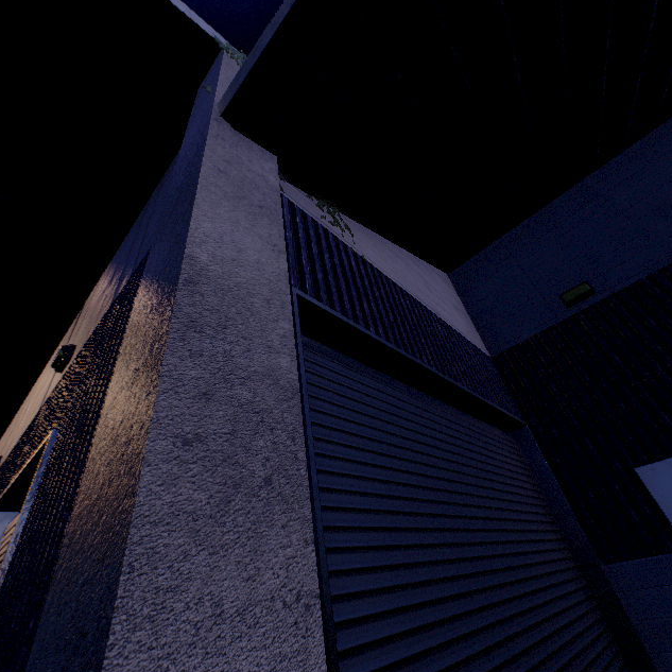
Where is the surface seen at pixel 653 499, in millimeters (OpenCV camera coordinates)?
(4213, 2165, 4532)

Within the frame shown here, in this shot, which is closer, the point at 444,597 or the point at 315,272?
the point at 444,597

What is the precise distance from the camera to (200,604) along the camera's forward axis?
967 mm

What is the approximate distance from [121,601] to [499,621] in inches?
116

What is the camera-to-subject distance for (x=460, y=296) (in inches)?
310

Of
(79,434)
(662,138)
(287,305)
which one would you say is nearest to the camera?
(287,305)

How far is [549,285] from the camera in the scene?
6547 mm

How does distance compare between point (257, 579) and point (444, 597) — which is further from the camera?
point (444, 597)

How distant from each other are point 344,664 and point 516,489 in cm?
369

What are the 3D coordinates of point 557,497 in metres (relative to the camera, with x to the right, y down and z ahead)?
(3.24, 2.35, 4.98)

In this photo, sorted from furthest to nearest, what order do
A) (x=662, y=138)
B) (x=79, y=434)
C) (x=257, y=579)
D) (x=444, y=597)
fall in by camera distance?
(x=662, y=138)
(x=79, y=434)
(x=444, y=597)
(x=257, y=579)

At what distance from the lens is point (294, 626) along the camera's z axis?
1.12m

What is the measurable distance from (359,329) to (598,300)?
17.2ft

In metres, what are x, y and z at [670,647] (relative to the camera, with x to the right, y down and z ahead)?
(3.95, 3.67, 4.04)

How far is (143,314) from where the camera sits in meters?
1.83

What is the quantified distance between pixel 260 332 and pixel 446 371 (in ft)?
10.3

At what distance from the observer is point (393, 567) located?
2.11 meters

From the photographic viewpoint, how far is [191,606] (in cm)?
95

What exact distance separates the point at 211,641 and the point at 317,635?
0.40 meters

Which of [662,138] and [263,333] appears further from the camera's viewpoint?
[662,138]

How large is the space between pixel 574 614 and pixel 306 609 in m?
4.20

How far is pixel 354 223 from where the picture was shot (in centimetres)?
486

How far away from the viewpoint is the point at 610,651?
3855mm
